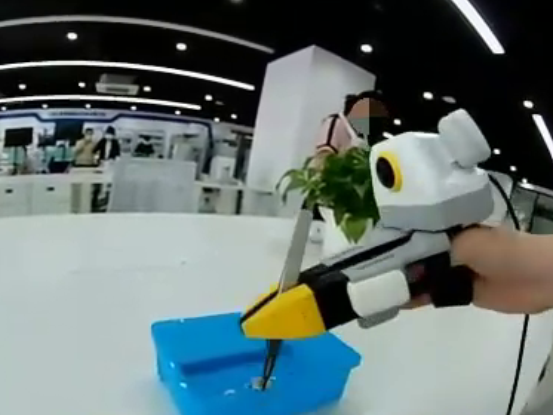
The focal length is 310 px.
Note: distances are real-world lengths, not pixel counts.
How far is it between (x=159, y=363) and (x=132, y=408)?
0.050 meters

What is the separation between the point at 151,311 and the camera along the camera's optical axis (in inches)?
15.10

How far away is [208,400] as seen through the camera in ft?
0.565

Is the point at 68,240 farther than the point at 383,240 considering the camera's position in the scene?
Yes

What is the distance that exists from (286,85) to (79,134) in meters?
3.363

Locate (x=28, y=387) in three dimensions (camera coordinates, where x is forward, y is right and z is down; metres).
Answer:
(0.186, -0.236, 0.148)

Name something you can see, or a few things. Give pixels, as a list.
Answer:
- tweezers (295, 245)

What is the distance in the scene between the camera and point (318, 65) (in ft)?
10.390

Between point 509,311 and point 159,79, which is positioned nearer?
point 509,311

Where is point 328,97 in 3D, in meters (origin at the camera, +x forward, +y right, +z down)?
(3.265, 0.546, -1.232)

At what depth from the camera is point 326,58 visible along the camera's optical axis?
10.484 ft

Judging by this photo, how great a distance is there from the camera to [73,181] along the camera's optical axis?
217.1cm

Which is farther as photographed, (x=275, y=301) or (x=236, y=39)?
(x=236, y=39)

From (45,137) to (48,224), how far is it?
4.702 m

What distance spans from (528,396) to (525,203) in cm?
573.8

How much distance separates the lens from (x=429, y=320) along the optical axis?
1.630 feet

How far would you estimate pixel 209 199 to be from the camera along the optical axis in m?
3.881

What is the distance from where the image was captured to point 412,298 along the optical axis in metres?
0.187
